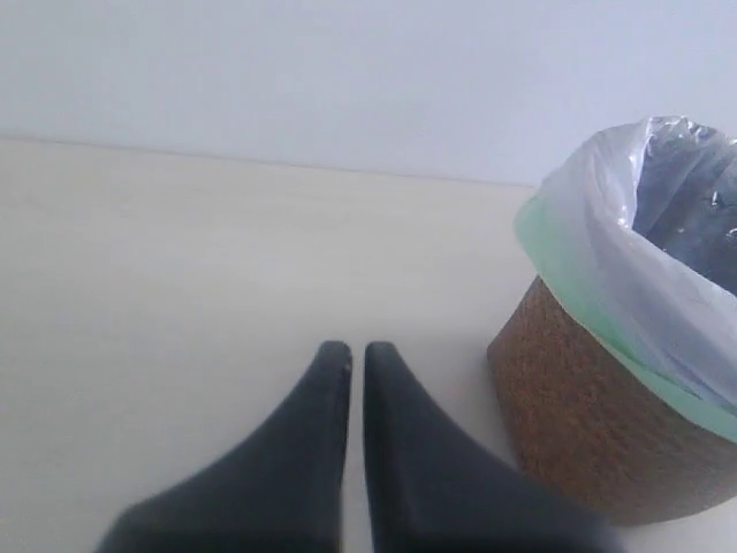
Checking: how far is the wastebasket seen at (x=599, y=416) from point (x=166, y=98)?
About 18.6 in

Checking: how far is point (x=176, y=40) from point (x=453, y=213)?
About 13.7 in

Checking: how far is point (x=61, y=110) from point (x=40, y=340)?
About 9.6 in

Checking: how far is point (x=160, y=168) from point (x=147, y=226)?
About 3.5 in

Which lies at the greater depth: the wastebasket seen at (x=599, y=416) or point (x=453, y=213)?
Point (x=453, y=213)

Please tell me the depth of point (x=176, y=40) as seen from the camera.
About 20.4 in

